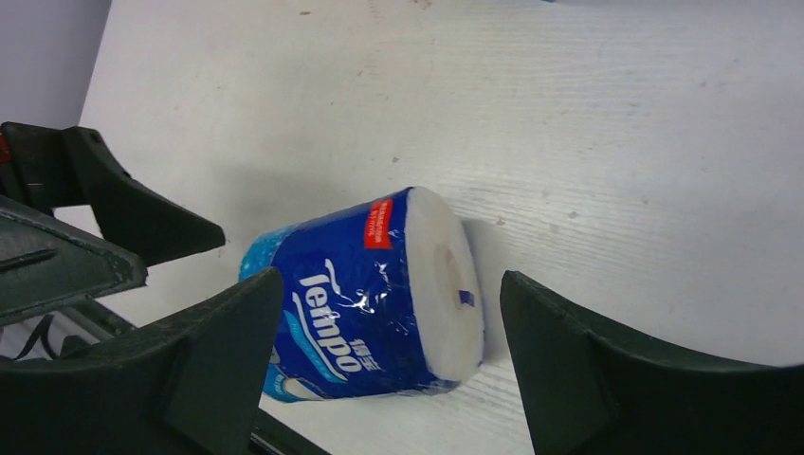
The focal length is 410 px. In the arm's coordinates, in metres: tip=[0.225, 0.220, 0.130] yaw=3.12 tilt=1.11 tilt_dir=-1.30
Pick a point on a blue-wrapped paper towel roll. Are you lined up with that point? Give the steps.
Blue-wrapped paper towel roll: at (380, 332)
Going straight down, the gripper lands at: (454, 281)
Error right in the image: about -0.022 m
Error up in the image: about -0.023 m
Image right, in the arm's axes = (cos(yaw), sin(yaw)) = (cos(3.12), sin(3.12)) = (-1.000, 0.022)
Image up, in the arm's axes = (-sin(yaw), cos(yaw)) = (-0.022, -1.000)
Move = error right * image right + error up * image up = -0.022 * (-1.000, 0.022) + (-0.023) * (-0.022, -1.000) = (0.023, 0.023) m
Goal = tip + move = (0.225, 0.220) + (0.023, 0.023) = (0.248, 0.243) m
Length of the move = sqrt(0.023^2 + 0.023^2) = 0.033 m
Lined up (within 0.02 m)? 0.033 >= 0.02, so no
